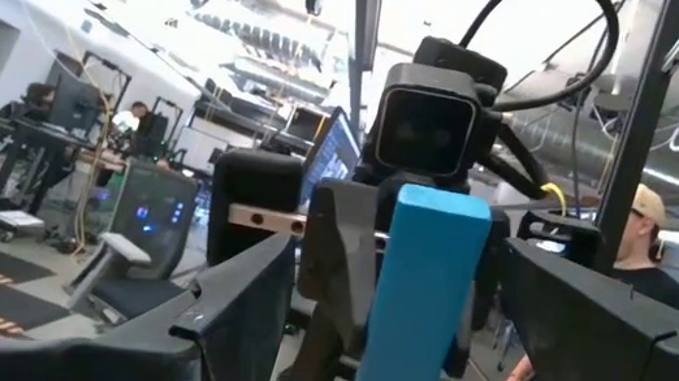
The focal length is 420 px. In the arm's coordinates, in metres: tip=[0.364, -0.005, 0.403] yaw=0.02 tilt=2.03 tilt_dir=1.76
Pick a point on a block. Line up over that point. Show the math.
Block: pixel (422, 290)
Where the gripper would land: (405, 257)
Error right in the image: about 0.008 m
Error up in the image: about 0.010 m (measured parallel to the ground, though from here the point appears below the landing spot)
Image right, in the arm's axes = (cos(yaw), sin(yaw)) = (cos(0.02), sin(0.02)) = (1.000, 0.020)
Image up, in the arm's axes = (-sin(yaw), cos(yaw)) = (-0.020, 1.000)
Move = error right * image right + error up * image up = 0.008 * (1.000, 0.020) + 0.010 * (-0.020, 1.000) = (0.008, 0.010) m
Target = tip + move = (0.364, -0.005) + (0.008, 0.010) = (0.372, 0.005) m
Length of the move = sqrt(0.008^2 + 0.010^2) = 0.013 m
Lined up before moving (within 0.02 m)? 0.013 < 0.02, so yes
